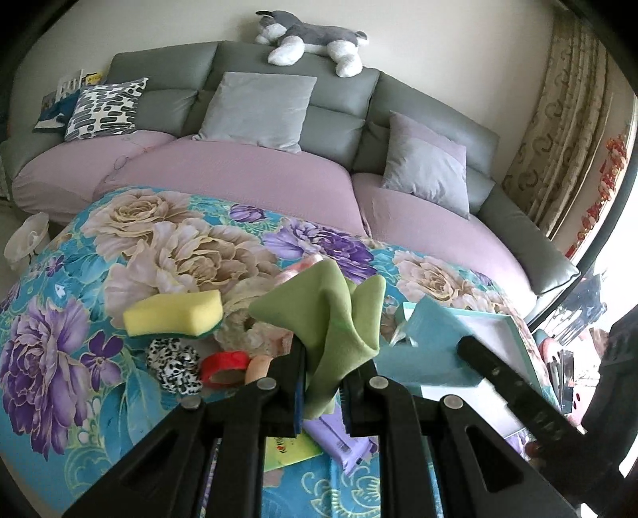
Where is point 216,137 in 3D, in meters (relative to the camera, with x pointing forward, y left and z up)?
(0.723, 0.362, 0.489)

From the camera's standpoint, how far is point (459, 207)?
84.8cm

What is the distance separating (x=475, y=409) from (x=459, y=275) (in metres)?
0.34

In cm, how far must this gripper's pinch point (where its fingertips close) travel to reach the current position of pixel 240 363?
11.4

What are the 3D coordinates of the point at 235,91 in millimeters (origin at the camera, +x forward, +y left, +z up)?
(721, 325, 719)

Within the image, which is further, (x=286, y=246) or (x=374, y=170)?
(x=374, y=170)

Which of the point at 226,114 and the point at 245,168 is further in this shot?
the point at 226,114

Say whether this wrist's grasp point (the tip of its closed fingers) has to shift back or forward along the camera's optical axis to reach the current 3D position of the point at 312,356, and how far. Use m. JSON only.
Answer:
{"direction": "back", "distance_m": 0.034}

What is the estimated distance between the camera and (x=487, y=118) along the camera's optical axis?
3.376ft

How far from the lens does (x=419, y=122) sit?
2.985 ft

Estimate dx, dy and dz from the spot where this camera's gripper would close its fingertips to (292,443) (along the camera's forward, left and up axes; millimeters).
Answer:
(52, 23, -119)

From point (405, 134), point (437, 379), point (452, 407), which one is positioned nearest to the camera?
point (452, 407)

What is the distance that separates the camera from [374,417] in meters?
0.07

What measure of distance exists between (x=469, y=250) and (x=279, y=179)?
1.976 feet

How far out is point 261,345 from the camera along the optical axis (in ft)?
0.79

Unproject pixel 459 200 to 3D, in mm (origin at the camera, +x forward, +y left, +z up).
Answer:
(843, -572, 299)

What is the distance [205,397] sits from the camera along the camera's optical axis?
209 mm

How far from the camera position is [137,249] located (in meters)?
0.30

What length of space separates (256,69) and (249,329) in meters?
1.09

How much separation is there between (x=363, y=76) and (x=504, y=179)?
1270 mm

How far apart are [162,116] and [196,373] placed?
1178mm

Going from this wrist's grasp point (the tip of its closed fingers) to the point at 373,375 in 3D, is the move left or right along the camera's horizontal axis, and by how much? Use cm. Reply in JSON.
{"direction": "right", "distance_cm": 2.0}

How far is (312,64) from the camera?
0.78 meters

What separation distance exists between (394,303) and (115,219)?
519mm

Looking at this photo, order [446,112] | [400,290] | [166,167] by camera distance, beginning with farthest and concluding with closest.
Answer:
1. [446,112]
2. [166,167]
3. [400,290]

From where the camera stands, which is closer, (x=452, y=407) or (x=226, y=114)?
(x=452, y=407)

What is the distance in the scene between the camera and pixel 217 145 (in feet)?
2.25
